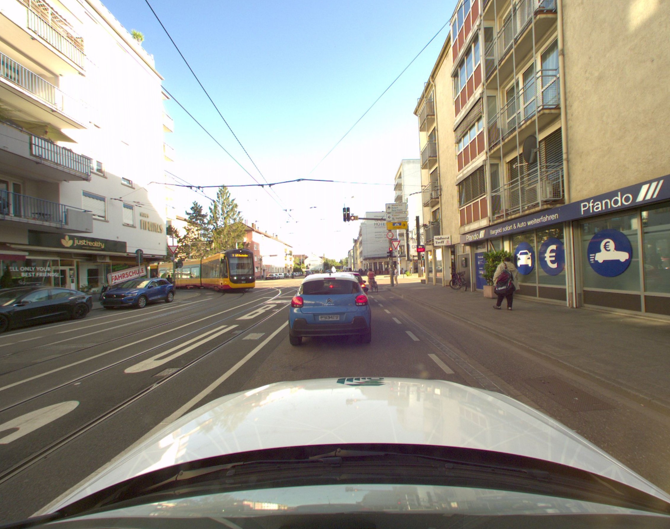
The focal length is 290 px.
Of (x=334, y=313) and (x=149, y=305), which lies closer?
(x=334, y=313)

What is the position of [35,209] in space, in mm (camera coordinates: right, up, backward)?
(-15514, 2850, -16403)

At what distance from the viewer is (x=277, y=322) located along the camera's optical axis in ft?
29.3

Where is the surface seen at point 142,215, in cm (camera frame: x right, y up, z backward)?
(-1416, 361, -2266)

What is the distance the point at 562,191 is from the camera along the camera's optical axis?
813 cm

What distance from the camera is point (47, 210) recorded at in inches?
648

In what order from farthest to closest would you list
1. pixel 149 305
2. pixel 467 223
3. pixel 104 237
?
pixel 104 237
pixel 149 305
pixel 467 223

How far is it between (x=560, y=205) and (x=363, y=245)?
6609 cm

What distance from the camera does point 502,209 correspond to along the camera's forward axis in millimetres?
10390

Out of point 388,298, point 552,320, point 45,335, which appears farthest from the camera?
point 388,298

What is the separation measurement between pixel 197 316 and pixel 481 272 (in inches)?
492

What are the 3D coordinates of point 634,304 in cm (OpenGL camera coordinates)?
(691, -90, -610)

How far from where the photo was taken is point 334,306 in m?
5.69

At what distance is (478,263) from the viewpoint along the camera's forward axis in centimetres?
1377

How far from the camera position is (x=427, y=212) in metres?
21.6

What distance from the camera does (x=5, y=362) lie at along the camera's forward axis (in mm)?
5895

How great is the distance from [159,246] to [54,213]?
8.22 meters

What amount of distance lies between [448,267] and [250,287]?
1507cm

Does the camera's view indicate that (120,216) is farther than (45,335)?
Yes

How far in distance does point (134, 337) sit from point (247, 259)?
54.8ft

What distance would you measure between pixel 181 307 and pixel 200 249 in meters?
48.9

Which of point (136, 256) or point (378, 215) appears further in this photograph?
point (378, 215)

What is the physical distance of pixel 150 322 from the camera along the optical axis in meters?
10.4
